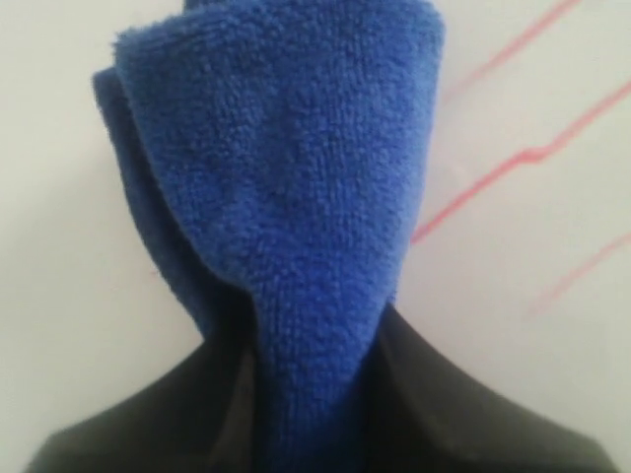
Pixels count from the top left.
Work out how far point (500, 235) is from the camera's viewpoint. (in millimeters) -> 129
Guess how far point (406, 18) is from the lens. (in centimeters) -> 8.8
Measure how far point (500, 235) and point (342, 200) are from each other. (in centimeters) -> 6.0
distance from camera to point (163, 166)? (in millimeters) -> 93
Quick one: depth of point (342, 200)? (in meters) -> 0.088
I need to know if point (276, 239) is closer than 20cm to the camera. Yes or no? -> Yes
